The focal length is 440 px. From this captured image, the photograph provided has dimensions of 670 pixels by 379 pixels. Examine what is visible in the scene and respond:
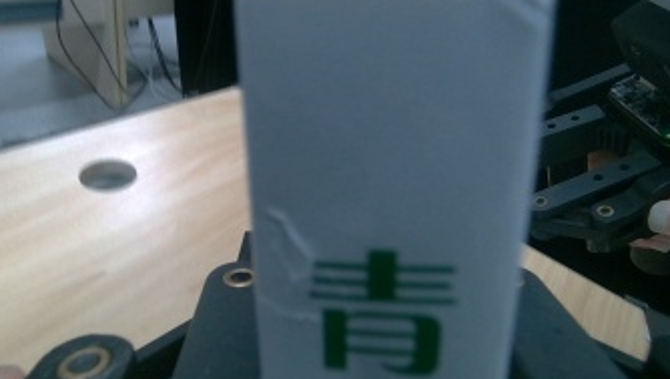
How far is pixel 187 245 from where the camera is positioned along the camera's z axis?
1.134 ft

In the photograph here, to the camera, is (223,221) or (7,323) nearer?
(7,323)

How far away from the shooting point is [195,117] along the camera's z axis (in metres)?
0.508

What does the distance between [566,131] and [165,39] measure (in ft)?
6.314

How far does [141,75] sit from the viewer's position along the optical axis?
1.831 metres

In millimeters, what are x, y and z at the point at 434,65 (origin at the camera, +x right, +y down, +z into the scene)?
(8, -10, 37)

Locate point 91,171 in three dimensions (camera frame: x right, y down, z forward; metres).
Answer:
(-0.228, -0.017, 0.391)

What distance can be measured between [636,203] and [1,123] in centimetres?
171.6

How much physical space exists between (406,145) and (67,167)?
433mm

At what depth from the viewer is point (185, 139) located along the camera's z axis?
467mm

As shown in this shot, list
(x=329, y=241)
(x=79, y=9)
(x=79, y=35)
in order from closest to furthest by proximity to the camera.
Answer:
1. (x=329, y=241)
2. (x=79, y=9)
3. (x=79, y=35)

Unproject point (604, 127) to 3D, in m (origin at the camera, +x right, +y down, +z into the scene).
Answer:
(0.119, -0.028, 0.199)

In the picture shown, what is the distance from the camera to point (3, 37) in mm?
1823

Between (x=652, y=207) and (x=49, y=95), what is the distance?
6.089 ft

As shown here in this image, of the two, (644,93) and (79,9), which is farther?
(79,9)

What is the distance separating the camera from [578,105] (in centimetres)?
20.9

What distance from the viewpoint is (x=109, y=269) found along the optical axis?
0.309 metres

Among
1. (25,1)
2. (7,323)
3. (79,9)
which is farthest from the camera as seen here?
(79,9)

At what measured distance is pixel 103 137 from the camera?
0.435 m

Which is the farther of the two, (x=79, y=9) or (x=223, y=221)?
(x=79, y=9)

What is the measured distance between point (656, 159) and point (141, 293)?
0.301 m

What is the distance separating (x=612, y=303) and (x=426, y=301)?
0.460 metres

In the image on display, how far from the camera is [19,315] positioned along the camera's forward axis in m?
0.264
